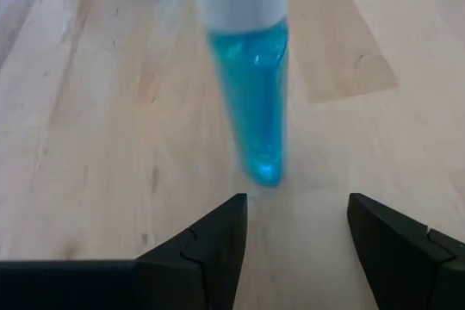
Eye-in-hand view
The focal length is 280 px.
<question>What left-right and up-down translation of the end effector aligns it with the blue tube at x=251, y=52, leaving depth alone?</question>
<answer>left 1.6 cm, up 5.5 cm</answer>
